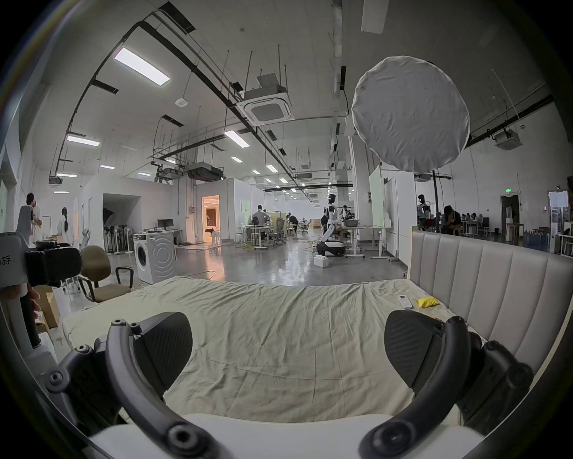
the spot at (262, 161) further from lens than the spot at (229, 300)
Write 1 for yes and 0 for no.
1
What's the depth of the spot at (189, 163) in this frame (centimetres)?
705
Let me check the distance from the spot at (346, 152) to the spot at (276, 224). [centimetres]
450
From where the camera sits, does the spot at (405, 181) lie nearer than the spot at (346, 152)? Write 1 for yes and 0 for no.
1
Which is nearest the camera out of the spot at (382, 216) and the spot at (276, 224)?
spot at (382, 216)
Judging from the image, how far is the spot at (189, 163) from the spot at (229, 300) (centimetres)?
832
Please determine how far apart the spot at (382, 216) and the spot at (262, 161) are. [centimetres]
654
